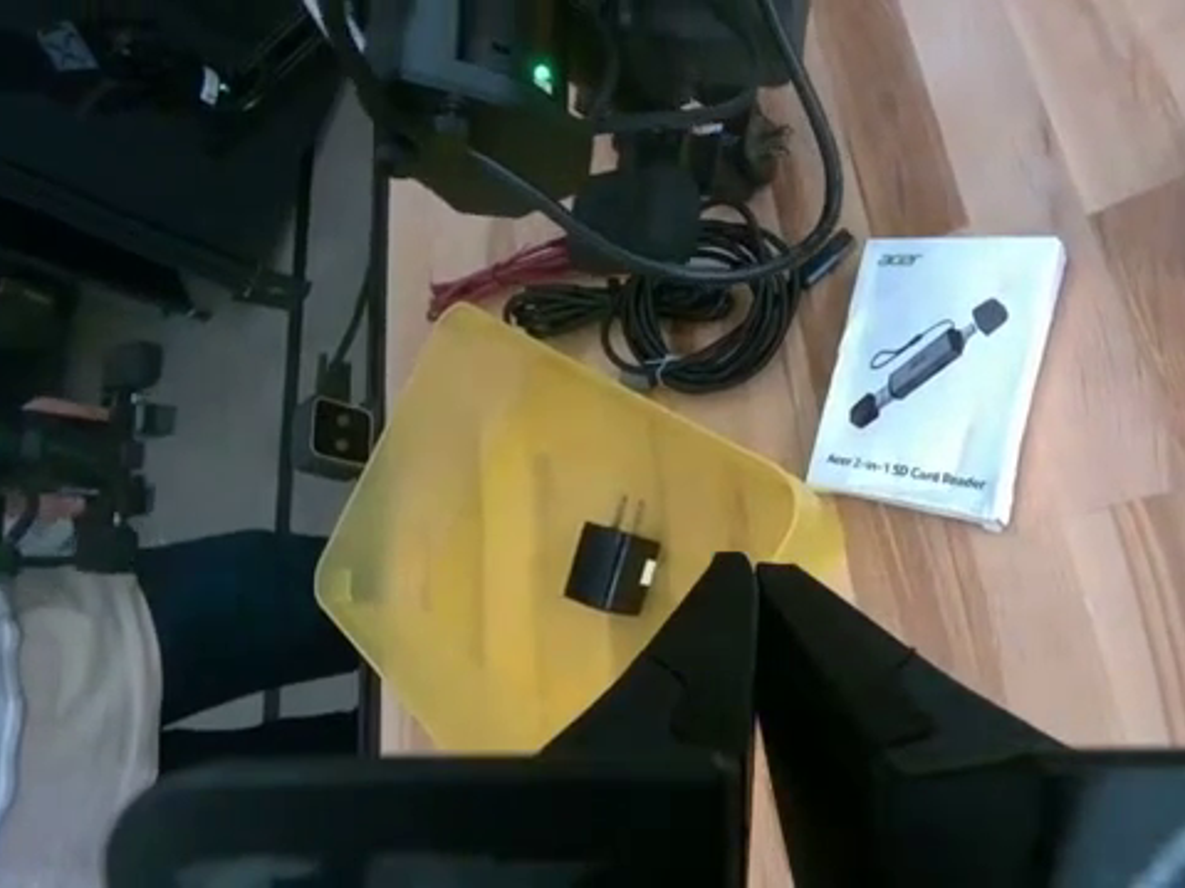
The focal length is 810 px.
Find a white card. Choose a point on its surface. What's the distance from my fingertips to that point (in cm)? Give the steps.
Where the fingertips would meet: at (767, 583), depth ≈ 10.9 cm
White card: at (946, 372), depth ≈ 33.4 cm
Forward = object depth - fingertip depth = 33.4 - 10.9 = 22.5 cm
Right of the fingertips ≈ 9.6 cm
Down from the fingertips ≈ -4.9 cm
Distance = sqrt(forward^2 + right^2 + down^2) = sqrt(22.5^2 + 9.6^2 + (-4.9)^2) = 24.9 cm
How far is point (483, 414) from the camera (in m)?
0.485
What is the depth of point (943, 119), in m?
0.381
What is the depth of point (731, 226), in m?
0.400
